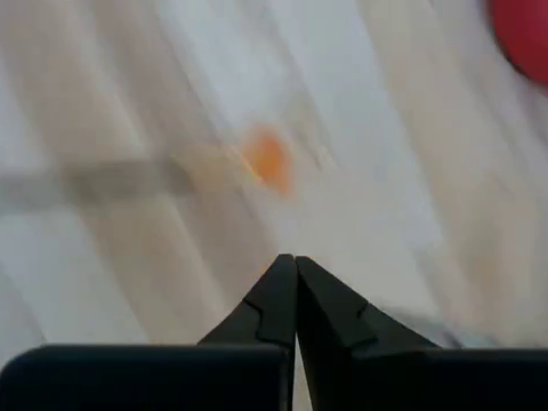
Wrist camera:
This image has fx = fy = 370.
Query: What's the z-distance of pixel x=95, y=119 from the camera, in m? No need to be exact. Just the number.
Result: 0.17
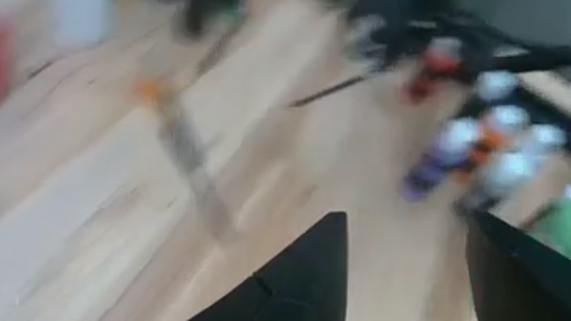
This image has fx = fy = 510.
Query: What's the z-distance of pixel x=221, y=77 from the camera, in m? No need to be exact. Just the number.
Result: 0.54
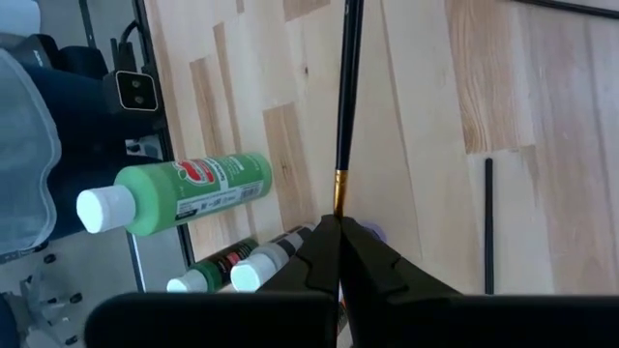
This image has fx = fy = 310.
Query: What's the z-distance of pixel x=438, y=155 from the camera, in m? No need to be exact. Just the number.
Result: 0.25
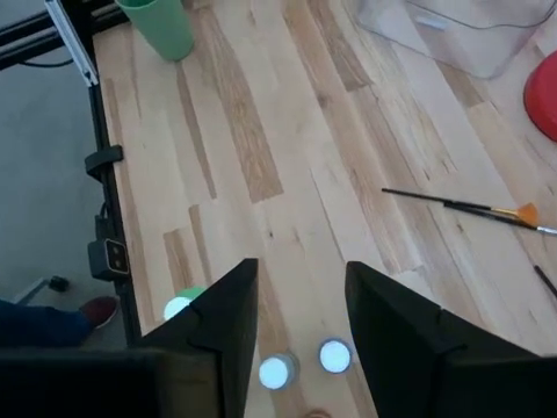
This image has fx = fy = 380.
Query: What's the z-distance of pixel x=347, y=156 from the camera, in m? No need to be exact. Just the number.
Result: 0.52
